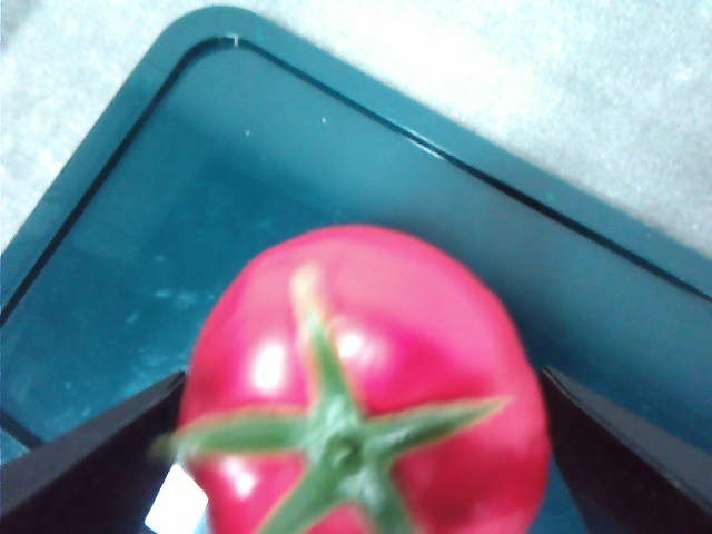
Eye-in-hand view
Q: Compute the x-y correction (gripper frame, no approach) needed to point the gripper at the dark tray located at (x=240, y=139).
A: You'd move 1.6 inches to the left and 2.0 inches up.
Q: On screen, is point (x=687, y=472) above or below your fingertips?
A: In the image, point (x=687, y=472) is below the fingertips.
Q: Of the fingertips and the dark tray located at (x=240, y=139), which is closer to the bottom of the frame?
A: The fingertips are closer to the bottom edge than the dark tray located at (x=240, y=139).
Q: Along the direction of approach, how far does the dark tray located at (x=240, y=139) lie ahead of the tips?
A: 2.4 inches or so.
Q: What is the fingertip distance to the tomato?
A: My estimate: 1.7 inches.
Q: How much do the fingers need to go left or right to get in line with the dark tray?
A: 1.6 inches to the left, approximately.
